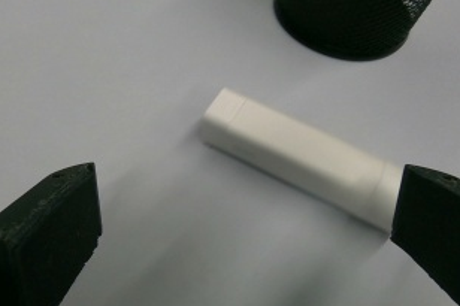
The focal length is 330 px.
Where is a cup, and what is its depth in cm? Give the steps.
Pixel: (353, 11)
Edges: (278, 18), (417, 18)
Size in pixels = 417 − 278 = 139 px
True size ≈ 7.3 cm
Depth = focal length × true size ÷ size in pixels = 330 × 7.3 ÷ 139 = 17.3 cm
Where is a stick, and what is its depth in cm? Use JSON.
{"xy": [297, 151], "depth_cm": 12.6}
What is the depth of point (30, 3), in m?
0.191
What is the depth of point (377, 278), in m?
0.123
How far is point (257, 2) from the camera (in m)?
0.203
